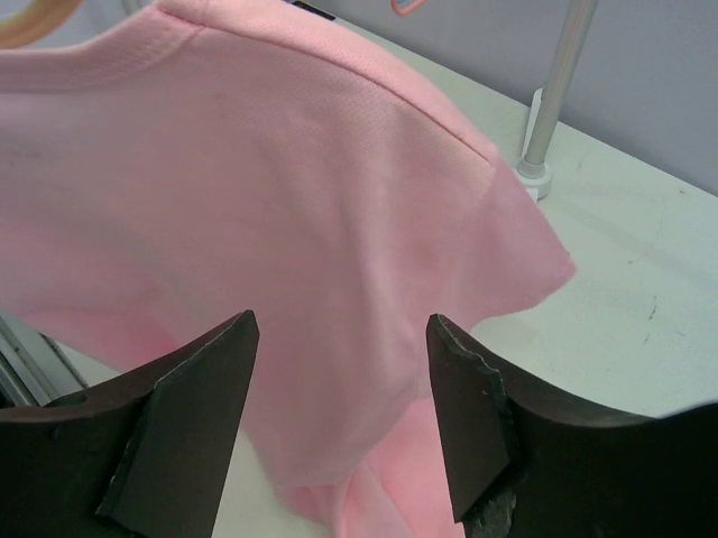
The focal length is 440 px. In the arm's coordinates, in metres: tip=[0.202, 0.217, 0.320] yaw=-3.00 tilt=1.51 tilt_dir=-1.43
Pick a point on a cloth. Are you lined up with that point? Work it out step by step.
Cloth: at (210, 161)
Going straight down, the gripper lands at: (354, 440)
Error right in the picture ≈ -0.056 m
Error up in the picture ≈ 0.072 m
Picture right, in the arm's axes = (cos(yaw), sin(yaw)) = (cos(-3.00), sin(-3.00)) = (-0.990, -0.141)
Picture up, in the arm's axes = (-sin(yaw), cos(yaw)) = (0.141, -0.990)
Move = error right * picture right + error up * picture up = -0.056 * (-0.990, -0.141) + 0.072 * (0.141, -0.990) = (0.066, -0.063) m
Goal = tip + move = (0.202, 0.217) + (0.066, -0.063) = (0.268, 0.154) m
Length of the move = sqrt(0.066^2 + (-0.063)^2) = 0.091 m
Lined up (within 0.02 m)? 0.091 >= 0.02, so no
